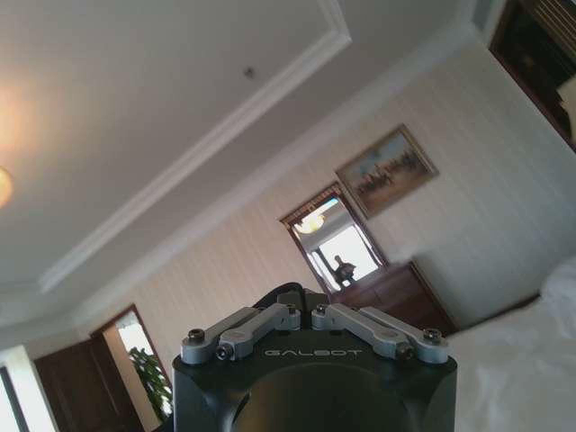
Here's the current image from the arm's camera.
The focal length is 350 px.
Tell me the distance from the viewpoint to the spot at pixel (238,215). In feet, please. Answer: 13 feet.
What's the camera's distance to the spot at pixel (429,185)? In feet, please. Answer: 11 feet.
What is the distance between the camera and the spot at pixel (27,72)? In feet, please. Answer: 5 feet.
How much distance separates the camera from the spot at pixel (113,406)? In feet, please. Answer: 14 feet.
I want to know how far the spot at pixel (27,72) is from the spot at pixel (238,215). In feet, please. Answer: 8 feet.
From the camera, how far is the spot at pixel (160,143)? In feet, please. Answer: 9 feet.
